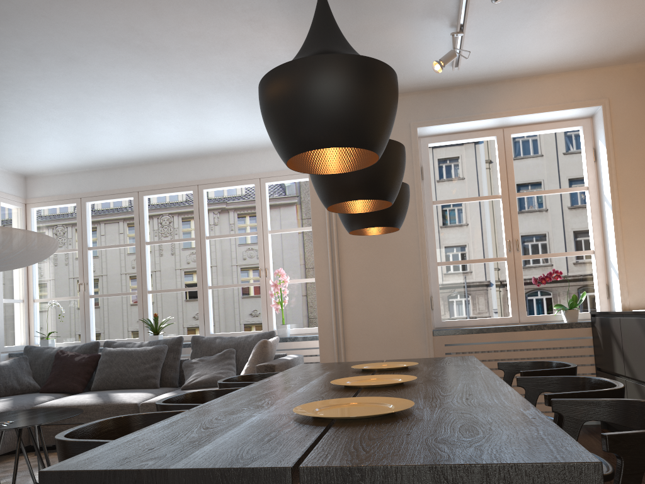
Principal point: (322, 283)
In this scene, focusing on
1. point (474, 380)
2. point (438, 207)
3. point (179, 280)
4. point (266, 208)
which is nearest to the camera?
point (474, 380)

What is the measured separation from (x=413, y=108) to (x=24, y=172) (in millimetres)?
4365

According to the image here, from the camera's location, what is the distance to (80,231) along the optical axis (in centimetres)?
617

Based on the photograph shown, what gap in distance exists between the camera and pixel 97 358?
207 inches

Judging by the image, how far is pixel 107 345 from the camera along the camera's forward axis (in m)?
5.40

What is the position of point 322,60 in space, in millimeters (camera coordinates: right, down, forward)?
(1, -578, 1443)

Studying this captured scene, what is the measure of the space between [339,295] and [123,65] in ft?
7.68

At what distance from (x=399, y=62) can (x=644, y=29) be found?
5.44 feet

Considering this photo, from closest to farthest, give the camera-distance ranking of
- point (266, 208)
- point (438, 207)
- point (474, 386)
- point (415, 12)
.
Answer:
point (474, 386) → point (415, 12) → point (266, 208) → point (438, 207)

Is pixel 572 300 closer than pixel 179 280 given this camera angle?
Yes

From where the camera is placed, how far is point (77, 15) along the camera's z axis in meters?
3.21

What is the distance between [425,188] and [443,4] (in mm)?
1715

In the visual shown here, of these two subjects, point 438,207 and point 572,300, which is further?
point 438,207

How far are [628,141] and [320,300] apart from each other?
107 inches

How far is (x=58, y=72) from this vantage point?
3.90 m

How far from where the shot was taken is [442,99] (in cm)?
459

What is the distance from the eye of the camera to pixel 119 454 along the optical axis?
4.13 ft

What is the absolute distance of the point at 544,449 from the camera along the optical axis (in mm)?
1068

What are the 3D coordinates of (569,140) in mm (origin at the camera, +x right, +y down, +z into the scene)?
(21698, -12549, 48886)

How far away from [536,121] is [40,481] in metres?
4.57

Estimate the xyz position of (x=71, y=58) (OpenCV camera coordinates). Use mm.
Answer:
(-1668, -1499, 3702)

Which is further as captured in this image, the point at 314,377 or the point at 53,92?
the point at 53,92

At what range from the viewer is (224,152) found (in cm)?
591
